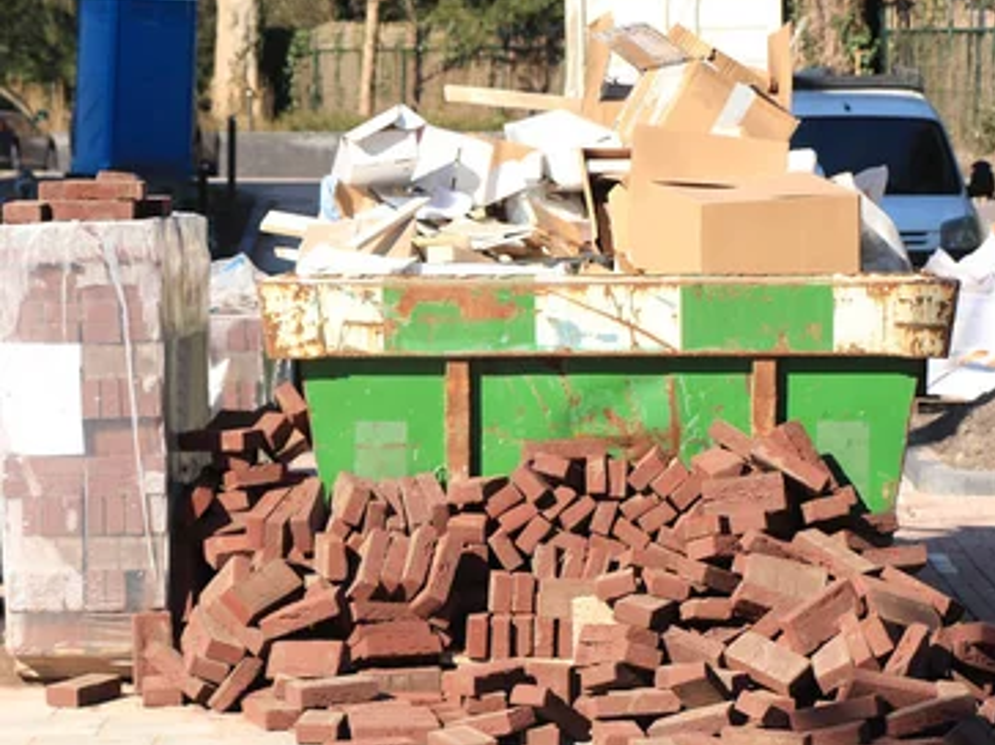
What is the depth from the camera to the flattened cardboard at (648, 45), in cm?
953.9
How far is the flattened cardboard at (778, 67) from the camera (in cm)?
919.5
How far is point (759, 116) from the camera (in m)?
8.789
